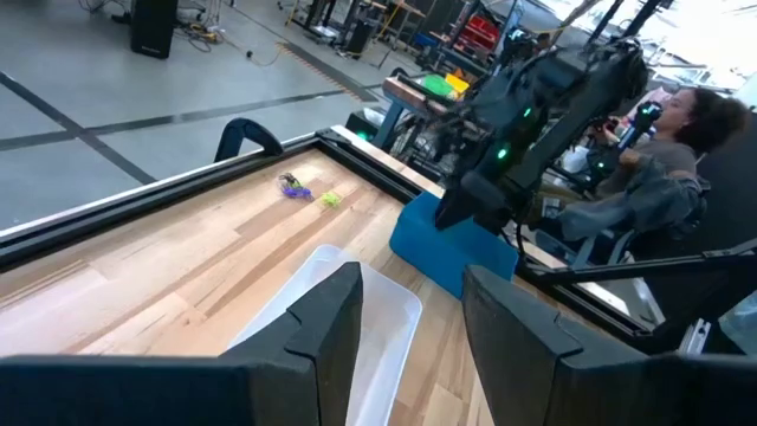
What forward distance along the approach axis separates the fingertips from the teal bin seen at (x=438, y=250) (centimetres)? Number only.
40.1
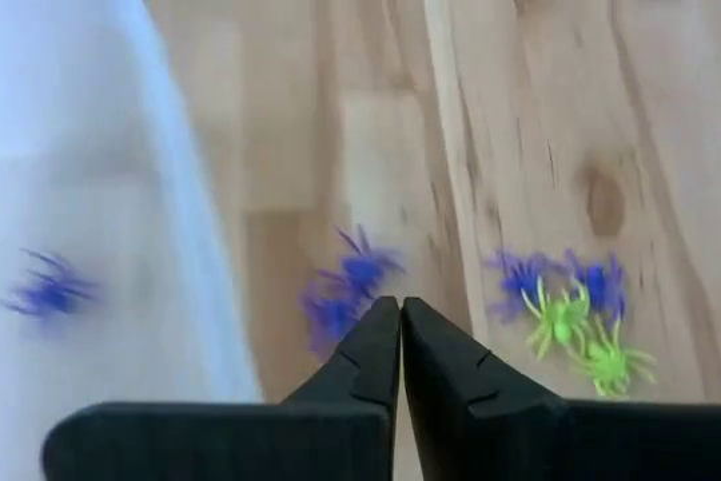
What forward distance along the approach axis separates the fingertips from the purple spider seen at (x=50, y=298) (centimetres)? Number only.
5.2
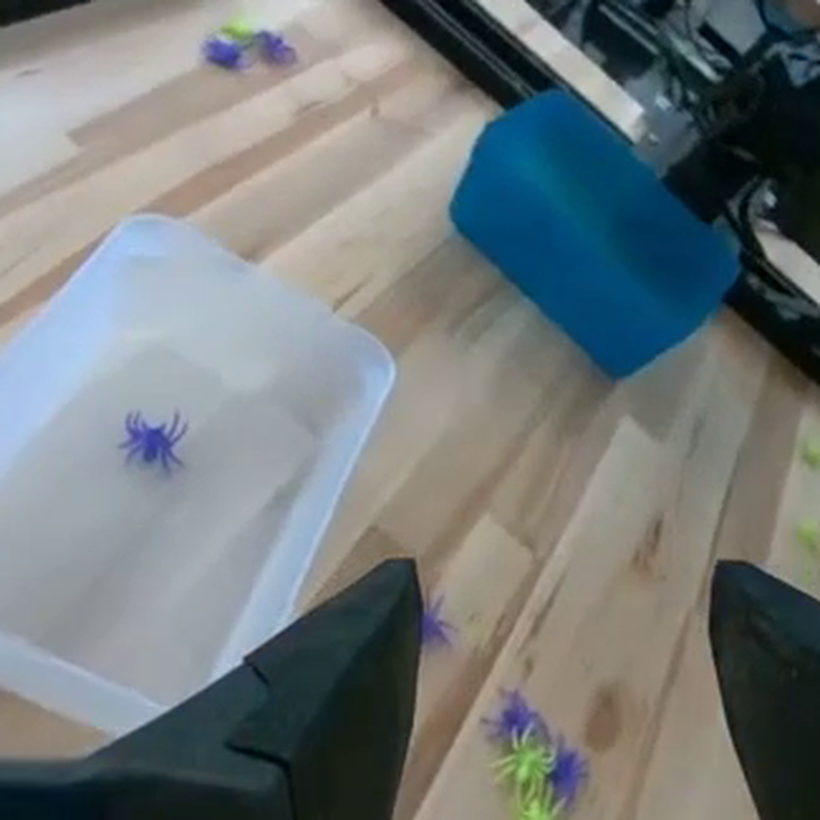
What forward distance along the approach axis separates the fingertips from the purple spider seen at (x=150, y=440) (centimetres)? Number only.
24.1
